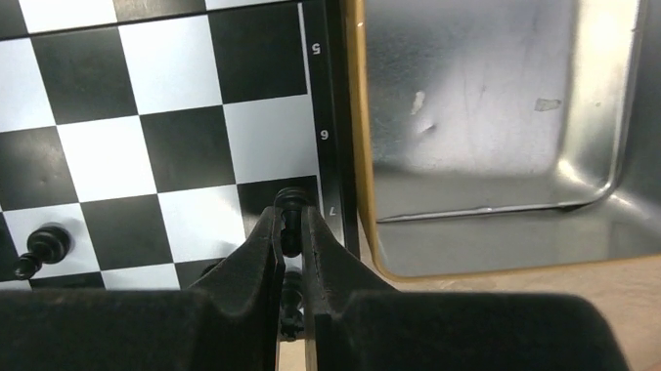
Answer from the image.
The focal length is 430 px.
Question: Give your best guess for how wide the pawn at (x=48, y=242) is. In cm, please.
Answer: 1.2

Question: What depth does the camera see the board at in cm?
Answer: 15.4

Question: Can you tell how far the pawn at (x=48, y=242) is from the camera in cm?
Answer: 16.6

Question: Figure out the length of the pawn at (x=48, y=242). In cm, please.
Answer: 2.3

